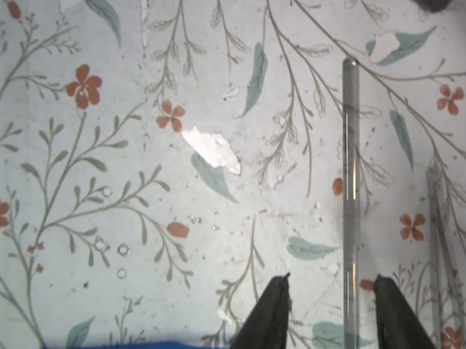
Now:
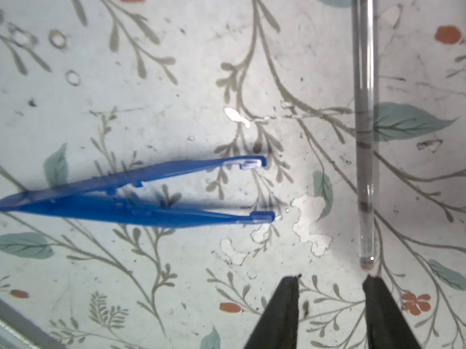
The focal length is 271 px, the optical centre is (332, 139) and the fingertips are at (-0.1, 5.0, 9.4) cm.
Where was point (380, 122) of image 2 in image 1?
[322, 334]
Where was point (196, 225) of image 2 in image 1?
out of view
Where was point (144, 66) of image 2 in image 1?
[172, 274]
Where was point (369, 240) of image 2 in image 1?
out of view
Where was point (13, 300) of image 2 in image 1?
out of view
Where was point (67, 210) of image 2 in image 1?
out of view
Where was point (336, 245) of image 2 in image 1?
out of view
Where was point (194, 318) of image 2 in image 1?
out of view
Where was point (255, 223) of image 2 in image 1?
out of view
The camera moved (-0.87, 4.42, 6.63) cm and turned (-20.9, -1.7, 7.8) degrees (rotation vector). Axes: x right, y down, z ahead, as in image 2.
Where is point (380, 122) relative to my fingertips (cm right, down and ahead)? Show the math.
Match in image 1: (322, 334)
Lens distortion: small, but non-square pixels can throw off triangulation
Depth ≈ 9.7 cm
Right of the camera = (x − centre x) × depth / focal length = (380 − 332) × 9.7 / 271 = 1.7 cm
Down from the camera = (y − centre y) × depth / focal length = (122 − 139) × 9.7 / 271 = -0.6 cm
Offset = (right, down, depth) − fingertips = (1.7, -0.6, 9.7) − (-0.1, 5.0, 9.4) = (1.8, -5.6, 0.3) cm
If I closed now, would that point be between the fingertips? no
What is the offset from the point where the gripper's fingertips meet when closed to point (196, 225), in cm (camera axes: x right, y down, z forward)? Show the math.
Match in image 1: out of view, so can't triangulate
Depth ≈ 10.5 cm
Right of the camera = (x − centre x) × depth / focal length = (196 − 332) × 10.5 / 271 = -5.3 cm
Down from the camera = (y − centre y) × depth / focal length = (225 − 139) × 10.5 / 271 = 3.3 cm
Offset = (right, down, depth) − fingertips = (-5.3, 3.3, 10.5) − (-0.1, 5.0, 9.4) = (-5.2, -1.7, 1.1) cm
If I closed now, would that point be between the fingertips? no
